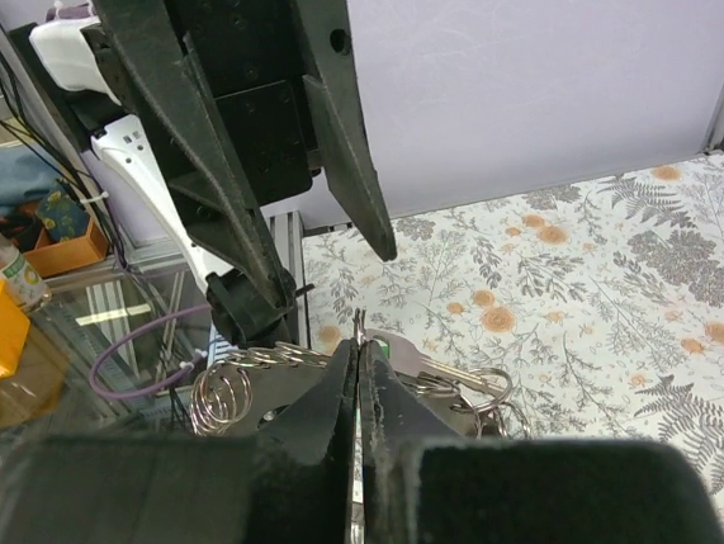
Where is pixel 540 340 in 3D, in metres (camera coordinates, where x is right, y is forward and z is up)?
(0.208, 0.572, -0.080)

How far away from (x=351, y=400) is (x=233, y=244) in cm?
10.6

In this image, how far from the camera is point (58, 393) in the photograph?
2.045 feet

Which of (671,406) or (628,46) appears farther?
(628,46)

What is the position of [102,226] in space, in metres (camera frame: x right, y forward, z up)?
(-0.410, 0.782, 0.072)

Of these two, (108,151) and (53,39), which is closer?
(53,39)

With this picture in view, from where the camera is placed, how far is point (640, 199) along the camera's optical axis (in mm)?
735

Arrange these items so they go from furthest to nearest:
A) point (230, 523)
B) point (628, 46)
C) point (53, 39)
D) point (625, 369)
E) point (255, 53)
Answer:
point (628, 46)
point (625, 369)
point (53, 39)
point (255, 53)
point (230, 523)

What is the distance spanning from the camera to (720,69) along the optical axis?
2.531ft

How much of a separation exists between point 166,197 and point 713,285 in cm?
63.6

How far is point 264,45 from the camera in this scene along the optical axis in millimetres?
191

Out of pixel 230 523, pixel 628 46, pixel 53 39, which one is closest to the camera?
pixel 230 523

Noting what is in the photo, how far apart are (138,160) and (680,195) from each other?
0.730m

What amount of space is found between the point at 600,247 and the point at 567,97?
256 millimetres

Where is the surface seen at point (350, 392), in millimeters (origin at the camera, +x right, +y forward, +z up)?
(-2, 103, -25)

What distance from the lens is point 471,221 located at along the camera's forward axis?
0.757m

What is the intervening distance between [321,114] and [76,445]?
0.165 meters

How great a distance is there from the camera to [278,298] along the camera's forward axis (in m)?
0.160

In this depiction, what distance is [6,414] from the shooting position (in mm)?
611

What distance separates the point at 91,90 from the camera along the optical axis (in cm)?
49.2

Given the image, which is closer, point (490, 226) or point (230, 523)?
point (230, 523)

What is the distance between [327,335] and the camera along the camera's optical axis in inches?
24.74

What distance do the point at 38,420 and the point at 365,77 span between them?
618 mm
